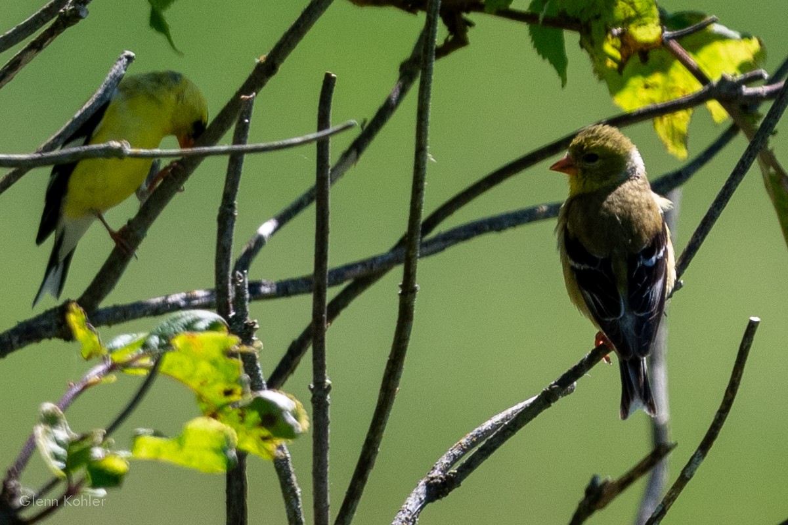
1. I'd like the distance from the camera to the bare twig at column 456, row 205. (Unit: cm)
Looks like 48.8 centimetres.
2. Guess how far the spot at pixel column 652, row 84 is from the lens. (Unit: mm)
Estimated at 515 millimetres.
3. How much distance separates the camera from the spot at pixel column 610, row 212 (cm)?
Roughly 70.7 centimetres from the viewpoint.
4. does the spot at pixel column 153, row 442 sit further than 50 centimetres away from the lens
Nope
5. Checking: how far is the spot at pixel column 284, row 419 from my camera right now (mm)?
364 millimetres from the camera.
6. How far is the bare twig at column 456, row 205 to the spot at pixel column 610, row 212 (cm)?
roughly 23.6 centimetres
